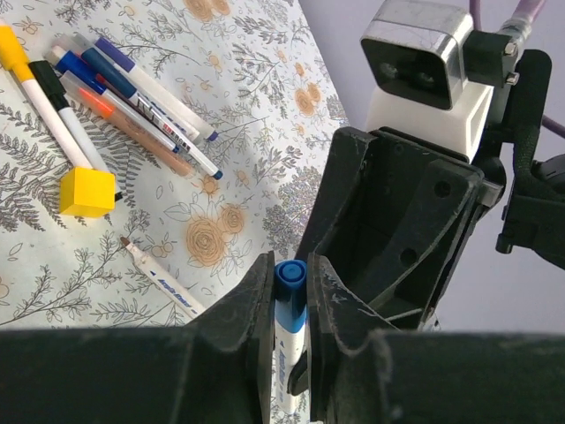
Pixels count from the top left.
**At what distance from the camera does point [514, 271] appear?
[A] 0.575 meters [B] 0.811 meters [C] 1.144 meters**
A

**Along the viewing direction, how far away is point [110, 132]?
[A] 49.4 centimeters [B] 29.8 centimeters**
B

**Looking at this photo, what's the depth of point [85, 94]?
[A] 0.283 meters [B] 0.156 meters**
A

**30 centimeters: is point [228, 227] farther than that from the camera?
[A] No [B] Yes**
B

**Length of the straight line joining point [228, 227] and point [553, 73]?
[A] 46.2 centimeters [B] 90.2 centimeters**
A

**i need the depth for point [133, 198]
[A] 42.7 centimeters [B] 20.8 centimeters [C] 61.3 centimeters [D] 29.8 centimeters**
D

